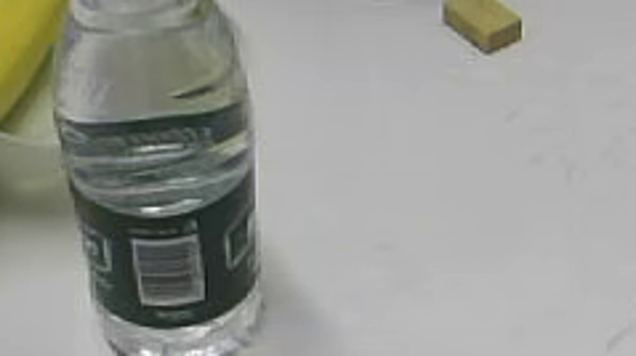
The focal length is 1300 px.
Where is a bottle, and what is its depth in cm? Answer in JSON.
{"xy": [150, 131], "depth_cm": 37.8}
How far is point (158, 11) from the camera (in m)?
0.36
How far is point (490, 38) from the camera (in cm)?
58.5
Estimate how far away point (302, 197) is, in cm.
51.7
